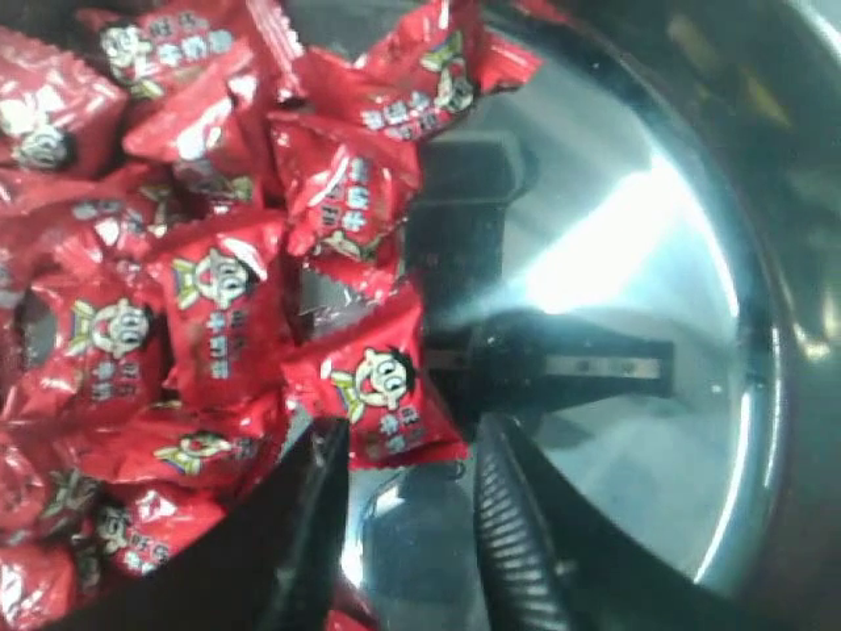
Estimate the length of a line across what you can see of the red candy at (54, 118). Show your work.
Physical span: about 2.1 cm
Edges: (47, 170), (65, 53)
Apparent span = sqrt((65 - 47)^2 + (170 - 53)^2) = 118 px
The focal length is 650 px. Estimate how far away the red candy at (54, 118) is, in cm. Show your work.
Distance = focal length * physical span / apparent span = 650 * 2.1 / 118 = 11.6 cm
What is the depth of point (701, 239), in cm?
13.3
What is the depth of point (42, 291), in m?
0.126
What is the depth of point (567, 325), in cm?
13.7
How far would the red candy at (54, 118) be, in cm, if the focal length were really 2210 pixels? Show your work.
Distance = focal length * physical span / apparent span = 2210 * 2.1 / 118 = 39.3 cm
